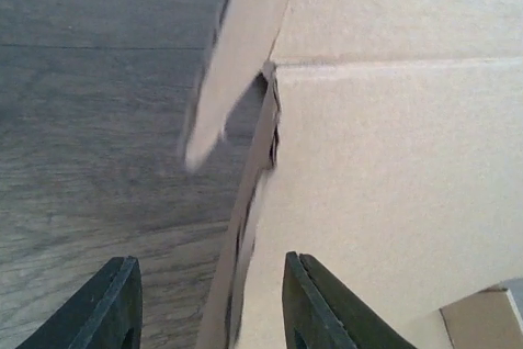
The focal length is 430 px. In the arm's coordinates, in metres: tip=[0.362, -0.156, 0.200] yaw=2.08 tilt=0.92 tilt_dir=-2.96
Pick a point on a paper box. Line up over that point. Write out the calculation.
Paper box: pixel (436, 55)
Spot straight below the gripper: (90, 302)
Offset right in the image ≈ 0.063 m
Offset up in the image ≈ 0.062 m
Image right, in the arm's axes = (cos(yaw), sin(yaw)) = (cos(2.08), sin(2.08)) = (-0.487, 0.873)
Image up, in the arm's axes = (-sin(yaw), cos(yaw)) = (-0.873, -0.487)
Move = offset right · image right + offset up · image up = 0.063 · (-0.487, 0.873) + 0.062 · (-0.873, -0.487) = (-0.085, 0.025) m
Goal = tip + move = (0.362, -0.156) + (-0.085, 0.025) = (0.277, -0.131) m
Distance to move = √((-0.085)² + 0.025²) = 0.089 m
Lined up before moving (within 0.02 m)? 0.089 ≥ 0.02, so no
